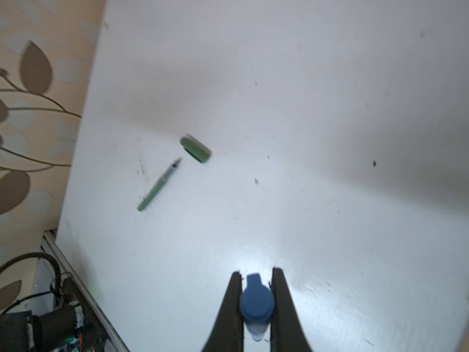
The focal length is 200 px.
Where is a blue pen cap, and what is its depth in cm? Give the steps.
Position in the image: (256, 299)
Opposite edges: (240, 298), (273, 298)
Apparent size = 273 − 240 = 33 px
True size ≈ 1.2 cm
Distance from the camera = focal length × true size ÷ apparent size = 200 × 1.2 ÷ 33 = 7.3 cm
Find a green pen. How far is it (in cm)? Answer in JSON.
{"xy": [173, 166], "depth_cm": 30.9}
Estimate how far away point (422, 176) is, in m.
0.16
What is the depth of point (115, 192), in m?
0.40
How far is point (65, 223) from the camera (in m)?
0.51
